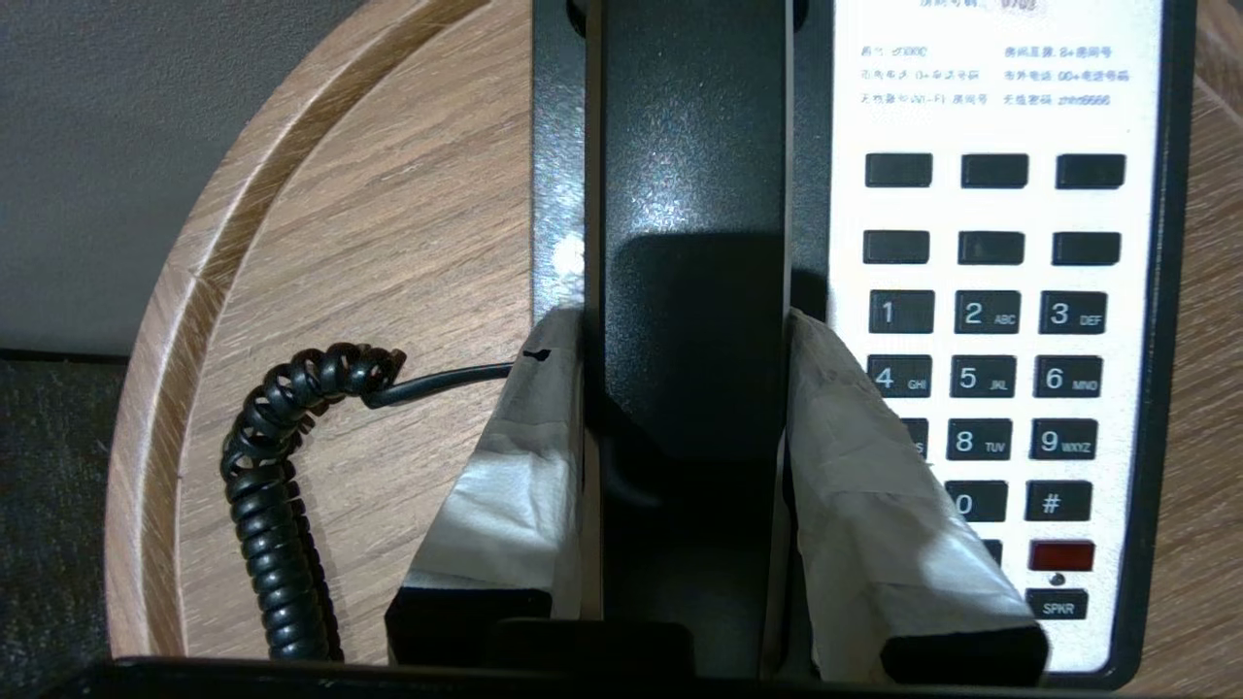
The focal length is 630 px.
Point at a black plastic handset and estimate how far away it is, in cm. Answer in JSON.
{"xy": [688, 59], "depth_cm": 11.6}
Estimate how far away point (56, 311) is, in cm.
51.5
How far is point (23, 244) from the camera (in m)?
0.407
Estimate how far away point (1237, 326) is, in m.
0.188
